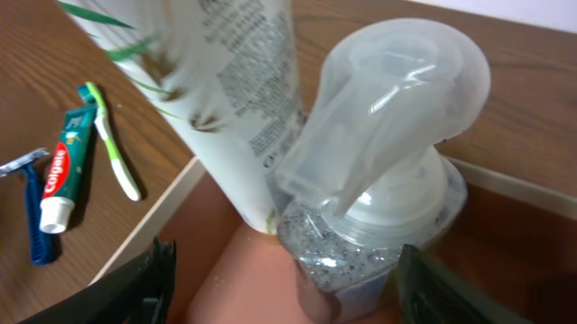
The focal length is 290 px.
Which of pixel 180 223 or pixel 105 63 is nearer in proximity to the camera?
pixel 180 223

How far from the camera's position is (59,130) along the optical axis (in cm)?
30.4

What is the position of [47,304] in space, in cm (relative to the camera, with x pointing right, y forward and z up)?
(-16.9, 20.5, -10.2)

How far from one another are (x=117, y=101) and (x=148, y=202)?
145 millimetres

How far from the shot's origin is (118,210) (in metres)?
0.242

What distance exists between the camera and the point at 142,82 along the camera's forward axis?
3.05 inches

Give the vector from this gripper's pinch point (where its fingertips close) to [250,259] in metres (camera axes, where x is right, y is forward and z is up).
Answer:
(-0.025, 0.114, -0.036)

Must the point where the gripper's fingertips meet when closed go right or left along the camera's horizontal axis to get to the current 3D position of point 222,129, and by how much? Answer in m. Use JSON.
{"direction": "left", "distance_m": 0.021}

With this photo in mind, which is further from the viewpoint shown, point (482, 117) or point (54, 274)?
point (482, 117)

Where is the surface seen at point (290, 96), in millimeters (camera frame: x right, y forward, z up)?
(2, 117, 26)

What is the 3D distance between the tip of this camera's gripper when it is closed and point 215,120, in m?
0.053

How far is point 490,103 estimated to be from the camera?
262 millimetres

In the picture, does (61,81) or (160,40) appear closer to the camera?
(160,40)

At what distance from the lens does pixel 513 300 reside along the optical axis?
0.567 feet

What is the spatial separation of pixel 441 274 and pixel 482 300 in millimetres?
11

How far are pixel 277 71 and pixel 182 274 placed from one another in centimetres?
14.2

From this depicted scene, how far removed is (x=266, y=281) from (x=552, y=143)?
25.0 centimetres

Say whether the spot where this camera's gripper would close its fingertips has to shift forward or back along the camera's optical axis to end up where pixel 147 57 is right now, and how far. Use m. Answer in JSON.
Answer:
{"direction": "back", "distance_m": 0.023}

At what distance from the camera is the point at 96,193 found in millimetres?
254

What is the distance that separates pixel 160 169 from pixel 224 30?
0.208 m

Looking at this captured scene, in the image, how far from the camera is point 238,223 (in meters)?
0.219

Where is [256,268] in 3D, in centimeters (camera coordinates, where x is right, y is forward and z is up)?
(-2.1, 20.5, -7.6)

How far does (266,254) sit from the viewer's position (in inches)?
8.26

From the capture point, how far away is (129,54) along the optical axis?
7.1 centimetres

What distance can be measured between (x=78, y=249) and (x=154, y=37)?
22.5 centimetres

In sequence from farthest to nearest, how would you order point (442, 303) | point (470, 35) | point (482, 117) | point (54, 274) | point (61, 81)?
point (61, 81) → point (470, 35) → point (482, 117) → point (54, 274) → point (442, 303)

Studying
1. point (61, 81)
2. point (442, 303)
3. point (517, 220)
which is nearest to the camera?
point (442, 303)
